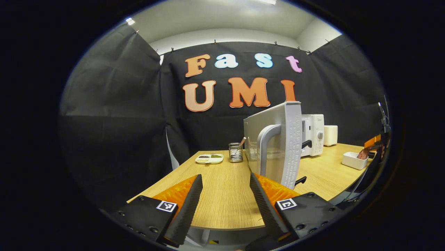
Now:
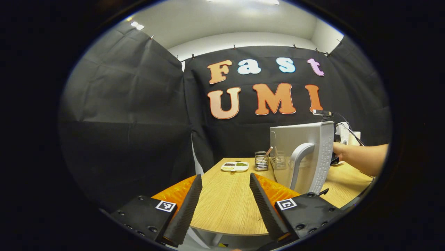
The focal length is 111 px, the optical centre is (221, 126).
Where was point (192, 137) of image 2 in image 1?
[167, 131]
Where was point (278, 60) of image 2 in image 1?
[256, 55]
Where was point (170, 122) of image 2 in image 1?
[144, 116]
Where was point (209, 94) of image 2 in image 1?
[184, 87]
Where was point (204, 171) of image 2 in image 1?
[179, 164]
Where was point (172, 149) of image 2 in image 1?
[147, 143]
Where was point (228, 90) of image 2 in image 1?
[203, 83]
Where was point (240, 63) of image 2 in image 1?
[217, 57]
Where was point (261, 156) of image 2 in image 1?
[235, 147]
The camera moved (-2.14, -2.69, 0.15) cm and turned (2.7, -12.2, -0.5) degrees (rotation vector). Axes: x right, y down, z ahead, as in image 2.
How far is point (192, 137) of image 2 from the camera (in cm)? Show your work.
Same point in image 1: (167, 131)
Lens distortion: too large to triangulate
Depth by eye ≈ 108.0 cm
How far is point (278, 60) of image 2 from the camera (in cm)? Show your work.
Same point in image 1: (256, 55)
Lens distortion: too large to triangulate
Depth by eye ≈ 85.2 cm
